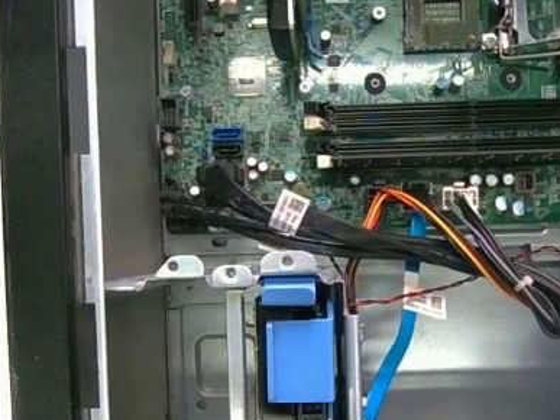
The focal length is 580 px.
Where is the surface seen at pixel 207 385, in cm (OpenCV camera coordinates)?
(-4.2, 10.3, 33.2)

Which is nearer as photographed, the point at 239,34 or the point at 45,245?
the point at 45,245

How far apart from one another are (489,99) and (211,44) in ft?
0.52

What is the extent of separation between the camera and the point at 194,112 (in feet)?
1.08

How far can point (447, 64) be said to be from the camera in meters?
0.32

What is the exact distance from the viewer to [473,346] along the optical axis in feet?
1.08

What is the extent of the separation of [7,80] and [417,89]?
21.8cm

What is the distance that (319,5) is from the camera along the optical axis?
329 mm

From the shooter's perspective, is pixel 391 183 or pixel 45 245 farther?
pixel 391 183

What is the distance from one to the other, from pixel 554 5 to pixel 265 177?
7.34 inches

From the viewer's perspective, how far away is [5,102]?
0.565 feet

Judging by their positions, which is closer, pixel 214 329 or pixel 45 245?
pixel 45 245

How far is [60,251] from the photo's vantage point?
0.553 ft

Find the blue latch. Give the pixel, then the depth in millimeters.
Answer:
(291, 352), 178 millimeters

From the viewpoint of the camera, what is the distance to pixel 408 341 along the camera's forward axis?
0.860ft

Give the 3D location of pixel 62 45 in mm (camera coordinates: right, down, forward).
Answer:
(-64, -48, 175)

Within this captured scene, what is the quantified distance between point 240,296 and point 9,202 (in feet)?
0.24

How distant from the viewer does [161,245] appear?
1.076 feet
